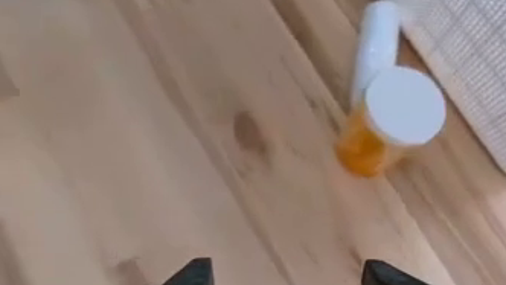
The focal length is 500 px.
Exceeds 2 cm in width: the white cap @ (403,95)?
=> yes
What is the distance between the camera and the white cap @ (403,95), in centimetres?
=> about 26.7 cm
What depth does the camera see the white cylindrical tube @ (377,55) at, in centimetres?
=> about 32.5 cm
